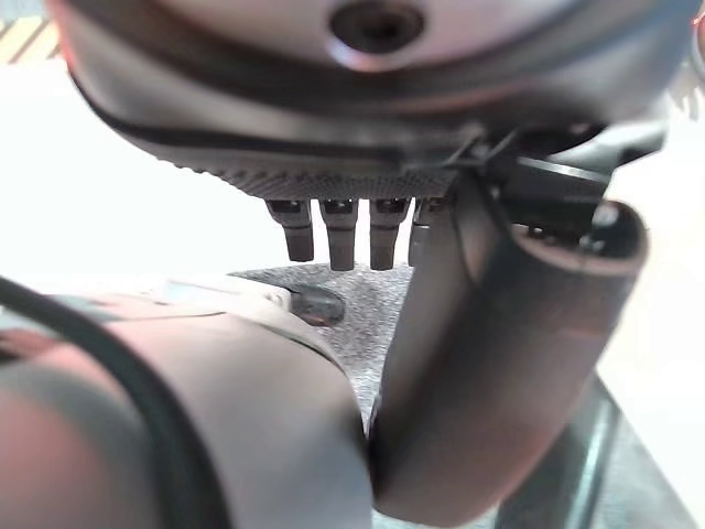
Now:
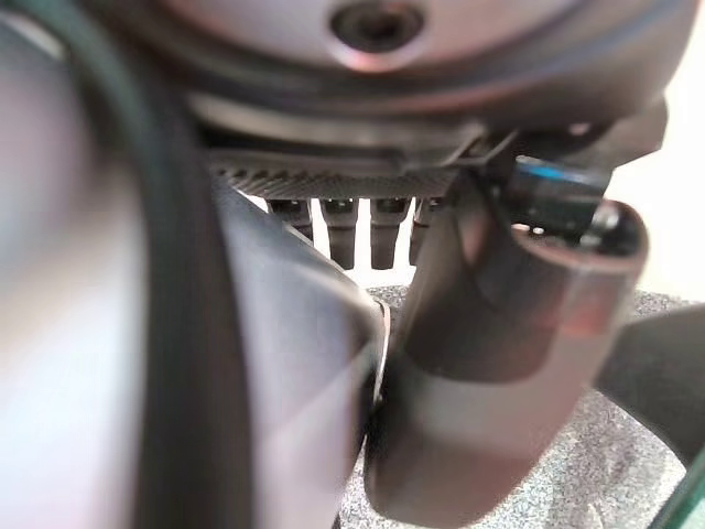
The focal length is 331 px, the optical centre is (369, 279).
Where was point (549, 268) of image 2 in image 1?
on the gripper
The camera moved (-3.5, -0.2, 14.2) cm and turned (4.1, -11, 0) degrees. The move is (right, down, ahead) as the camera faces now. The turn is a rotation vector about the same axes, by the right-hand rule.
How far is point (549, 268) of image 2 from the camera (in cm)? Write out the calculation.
Match in image 1: it moves with the camera, so can't triangulate
Depth ≈ 5.2 cm
